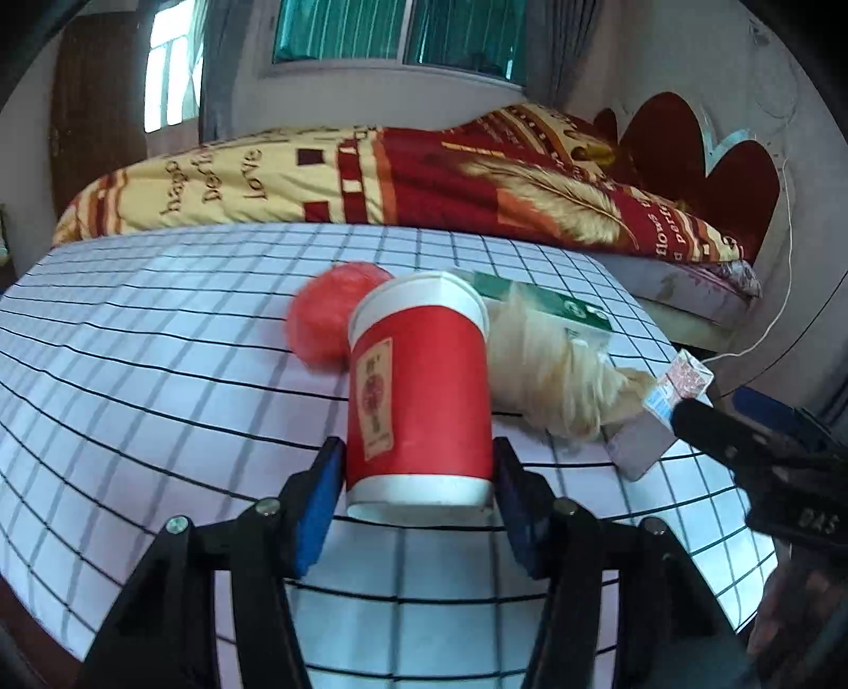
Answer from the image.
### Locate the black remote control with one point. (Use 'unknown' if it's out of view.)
unknown

